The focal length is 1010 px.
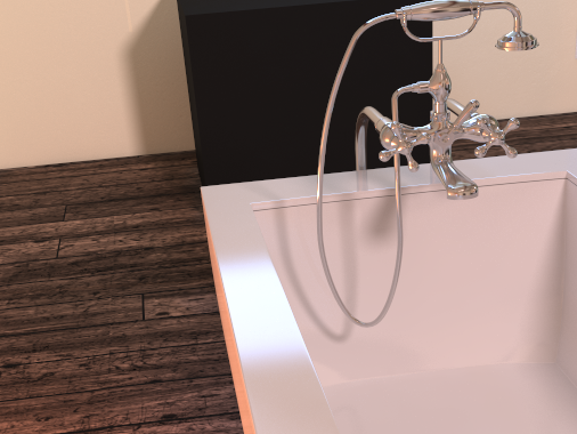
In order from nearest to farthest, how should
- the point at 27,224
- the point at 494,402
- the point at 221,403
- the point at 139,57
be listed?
the point at 494,402
the point at 221,403
the point at 27,224
the point at 139,57

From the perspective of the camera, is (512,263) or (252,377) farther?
(512,263)

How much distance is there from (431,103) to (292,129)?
0.53m

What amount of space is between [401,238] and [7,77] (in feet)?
10.8

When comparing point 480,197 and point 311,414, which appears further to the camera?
point 480,197

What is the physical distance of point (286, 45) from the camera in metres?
3.67

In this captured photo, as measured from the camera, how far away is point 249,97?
371 centimetres

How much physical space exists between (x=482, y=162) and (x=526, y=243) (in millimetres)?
193

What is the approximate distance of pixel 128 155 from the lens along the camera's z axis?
4.87m

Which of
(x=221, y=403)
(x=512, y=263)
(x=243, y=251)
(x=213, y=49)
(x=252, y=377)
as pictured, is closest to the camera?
(x=252, y=377)

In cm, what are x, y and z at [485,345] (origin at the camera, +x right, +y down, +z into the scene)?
(40, 26, 204)

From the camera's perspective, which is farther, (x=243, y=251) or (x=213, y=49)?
(x=213, y=49)

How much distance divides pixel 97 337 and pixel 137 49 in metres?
2.06

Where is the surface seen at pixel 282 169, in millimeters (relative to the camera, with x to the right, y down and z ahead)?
(-24, -175, 3828)

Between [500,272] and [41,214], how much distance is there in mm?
2527

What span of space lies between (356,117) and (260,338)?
2487 mm

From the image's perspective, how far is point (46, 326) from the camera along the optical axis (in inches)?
121

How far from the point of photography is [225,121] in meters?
3.73

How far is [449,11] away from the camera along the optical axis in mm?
1705

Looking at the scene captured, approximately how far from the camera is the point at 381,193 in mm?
1976

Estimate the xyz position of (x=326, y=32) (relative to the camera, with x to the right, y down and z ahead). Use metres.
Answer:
(0.13, -0.65, 3.67)

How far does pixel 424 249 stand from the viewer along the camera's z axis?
201cm

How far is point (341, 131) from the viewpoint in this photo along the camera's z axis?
381 cm
